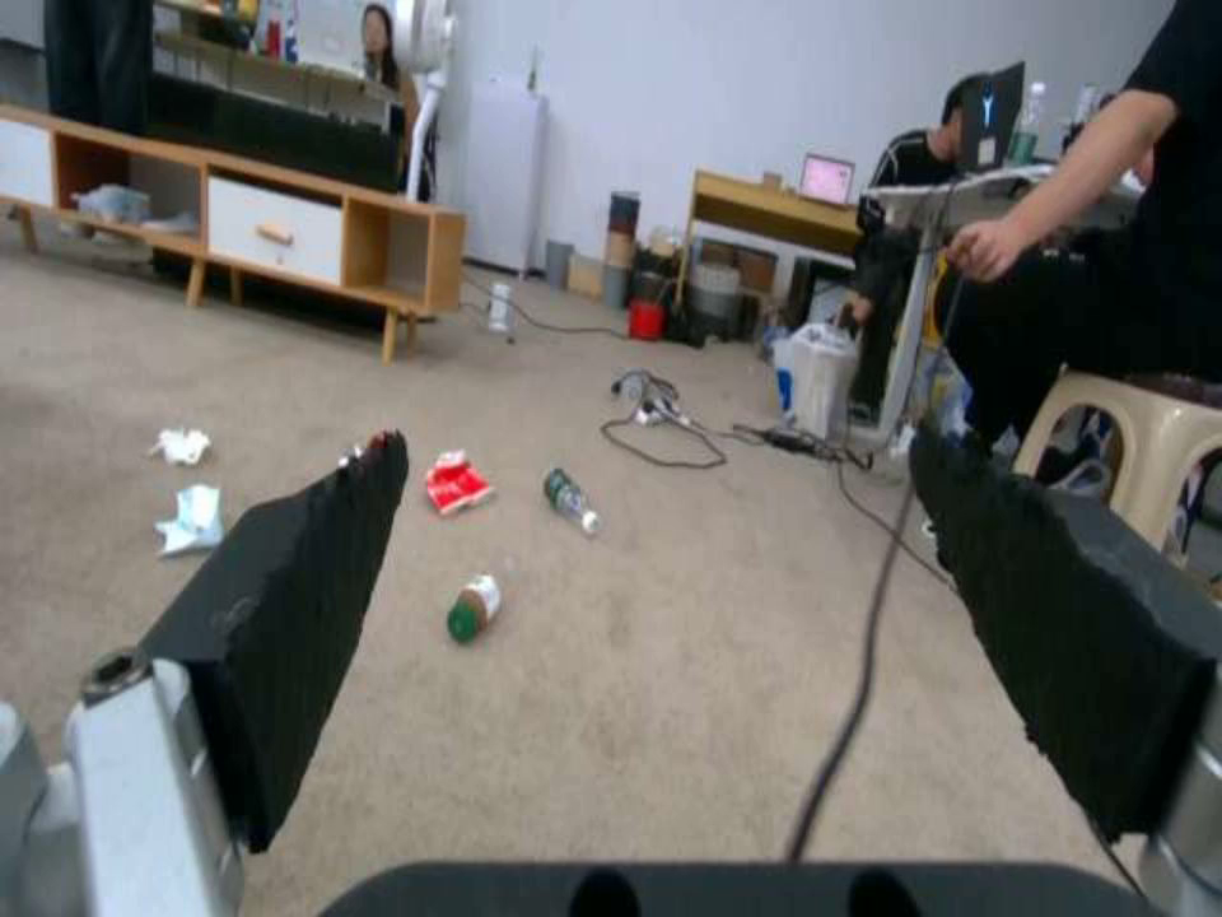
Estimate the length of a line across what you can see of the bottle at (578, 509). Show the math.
Physical size ≈ 14.5 cm
Edge pixels: (547, 478), (598, 529)
Size in the image = √((598 - 547)² + (529 - 478)²) = 72 px
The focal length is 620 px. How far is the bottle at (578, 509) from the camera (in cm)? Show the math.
Distance = focal length × physical size / size in the image = 620 × 14.5 / 72 = 124.9 cm
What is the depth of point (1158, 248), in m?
1.195
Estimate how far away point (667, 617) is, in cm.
107.1
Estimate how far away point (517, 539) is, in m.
1.197
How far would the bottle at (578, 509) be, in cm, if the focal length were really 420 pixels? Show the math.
Distance = focal length × physical size / size in the image = 420 × 14.5 / 72 = 84.6 cm
